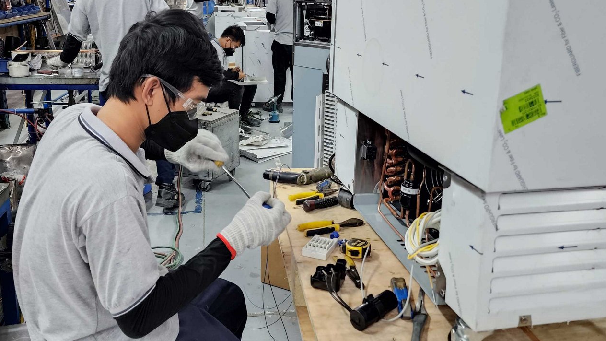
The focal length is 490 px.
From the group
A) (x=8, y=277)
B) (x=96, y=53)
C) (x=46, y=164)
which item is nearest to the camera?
(x=46, y=164)

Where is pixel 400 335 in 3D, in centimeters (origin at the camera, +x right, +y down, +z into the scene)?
(20, 35, 102)

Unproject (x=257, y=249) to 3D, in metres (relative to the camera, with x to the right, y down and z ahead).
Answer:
(-0.26, 0.45, 2.80)

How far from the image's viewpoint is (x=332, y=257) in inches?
52.4

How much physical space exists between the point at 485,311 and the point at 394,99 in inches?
20.7

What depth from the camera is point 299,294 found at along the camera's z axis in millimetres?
1666

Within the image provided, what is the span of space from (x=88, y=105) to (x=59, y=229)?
33cm

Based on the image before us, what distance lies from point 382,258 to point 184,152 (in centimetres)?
80

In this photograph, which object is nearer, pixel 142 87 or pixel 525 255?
pixel 525 255

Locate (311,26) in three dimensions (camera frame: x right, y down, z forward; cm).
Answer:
(5, -84, 282)

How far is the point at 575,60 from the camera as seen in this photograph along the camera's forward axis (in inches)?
30.3

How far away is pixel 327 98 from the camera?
79.1 inches

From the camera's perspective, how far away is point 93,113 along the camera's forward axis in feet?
3.53

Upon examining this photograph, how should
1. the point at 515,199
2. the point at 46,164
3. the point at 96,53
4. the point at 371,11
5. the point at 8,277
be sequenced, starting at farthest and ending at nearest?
the point at 96,53 → the point at 8,277 → the point at 371,11 → the point at 46,164 → the point at 515,199

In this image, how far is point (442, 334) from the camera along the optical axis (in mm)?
1022

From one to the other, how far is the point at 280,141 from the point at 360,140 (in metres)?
3.43

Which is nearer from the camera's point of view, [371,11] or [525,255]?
[525,255]

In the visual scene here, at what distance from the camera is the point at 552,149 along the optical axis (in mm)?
809

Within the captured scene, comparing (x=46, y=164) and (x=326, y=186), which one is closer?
(x=46, y=164)

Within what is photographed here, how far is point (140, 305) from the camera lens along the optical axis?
36.6 inches

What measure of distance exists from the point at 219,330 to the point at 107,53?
239 centimetres

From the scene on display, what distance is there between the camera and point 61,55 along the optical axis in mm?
3471

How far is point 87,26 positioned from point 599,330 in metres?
3.22
